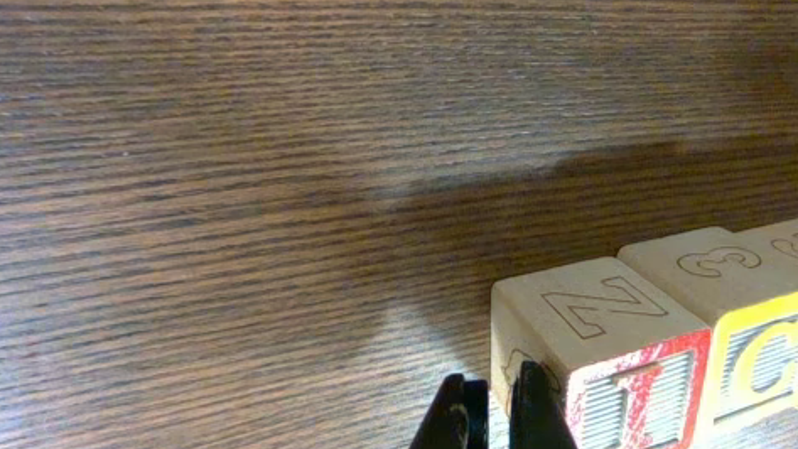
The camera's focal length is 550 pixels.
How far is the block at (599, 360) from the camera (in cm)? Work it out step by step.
Real size ≈ 4.6 cm
Edge pixels: (494, 285), (694, 428)
Size in pixels = √((694 - 494)² + (428 - 285)²) = 246 px
Distance = focal length · real size / size in pixels = 550 · 4.6 / 246 = 10.3 cm
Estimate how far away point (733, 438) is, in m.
0.167
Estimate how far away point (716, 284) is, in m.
0.106
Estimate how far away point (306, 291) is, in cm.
9.8
